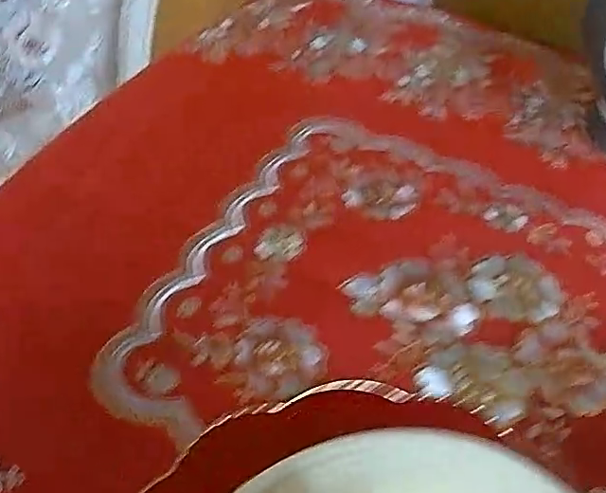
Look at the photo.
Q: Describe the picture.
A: A slightly blurry close view shows a shiny red surface with silvery and gold floral patterns, with a dark red scalloped shape and a pale rounded object at the bottom.
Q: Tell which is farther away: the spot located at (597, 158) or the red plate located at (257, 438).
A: The spot located at (597, 158)
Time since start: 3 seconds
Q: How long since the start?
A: It has been 3 seconds since the start.
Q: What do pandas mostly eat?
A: Bamboo
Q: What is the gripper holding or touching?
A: Can't tell from this view
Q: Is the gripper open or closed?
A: I can't tell, because no gripper fingers are clearly visible.
